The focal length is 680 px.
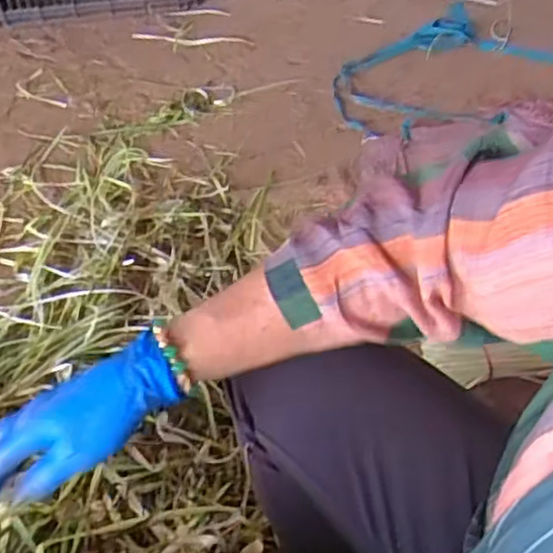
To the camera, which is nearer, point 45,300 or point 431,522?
point 431,522

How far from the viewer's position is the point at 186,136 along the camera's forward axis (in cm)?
124.4

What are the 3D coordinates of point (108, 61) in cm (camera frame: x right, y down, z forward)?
(-35.3, -45.1, 141.1)

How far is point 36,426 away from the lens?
0.426 metres

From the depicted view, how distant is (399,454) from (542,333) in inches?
8.60

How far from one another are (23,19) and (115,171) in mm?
533

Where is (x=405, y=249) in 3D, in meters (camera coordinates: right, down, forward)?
(0.078, -0.017, 0.410)

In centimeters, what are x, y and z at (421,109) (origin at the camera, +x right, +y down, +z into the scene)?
(28.3, -32.7, 130.8)

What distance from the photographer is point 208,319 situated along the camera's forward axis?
426mm

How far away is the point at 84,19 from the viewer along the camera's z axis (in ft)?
4.844

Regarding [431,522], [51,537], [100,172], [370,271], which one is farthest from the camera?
[100,172]

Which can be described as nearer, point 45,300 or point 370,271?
point 370,271

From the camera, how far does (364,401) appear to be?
54.4 centimetres

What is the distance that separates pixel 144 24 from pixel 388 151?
0.666m

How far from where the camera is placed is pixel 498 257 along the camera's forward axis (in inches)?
13.71

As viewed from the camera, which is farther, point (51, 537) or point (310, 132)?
point (310, 132)

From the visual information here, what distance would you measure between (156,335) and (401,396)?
0.227 metres

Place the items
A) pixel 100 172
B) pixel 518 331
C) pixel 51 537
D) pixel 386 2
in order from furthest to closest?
pixel 386 2 > pixel 100 172 > pixel 51 537 > pixel 518 331

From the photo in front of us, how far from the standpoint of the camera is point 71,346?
91.7cm

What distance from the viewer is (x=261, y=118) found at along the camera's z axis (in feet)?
4.236

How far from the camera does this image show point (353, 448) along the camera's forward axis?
0.531 meters

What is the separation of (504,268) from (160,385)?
0.708 feet

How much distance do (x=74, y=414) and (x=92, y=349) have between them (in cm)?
49.7
